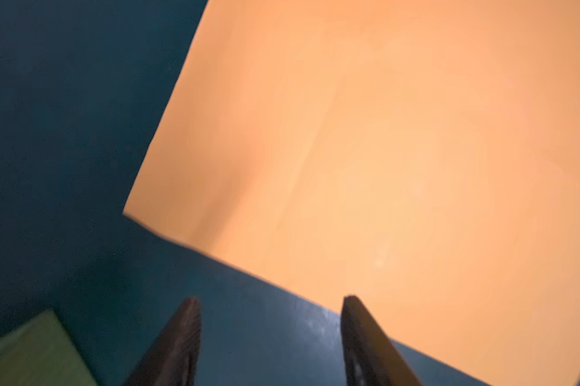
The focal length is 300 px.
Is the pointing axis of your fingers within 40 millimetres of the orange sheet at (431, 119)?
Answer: no
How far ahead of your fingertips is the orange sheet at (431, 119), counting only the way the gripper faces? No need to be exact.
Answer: 94 millimetres ahead.
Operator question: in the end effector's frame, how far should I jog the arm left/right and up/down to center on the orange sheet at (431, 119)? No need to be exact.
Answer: Shift 89 millimetres right and 27 millimetres up.
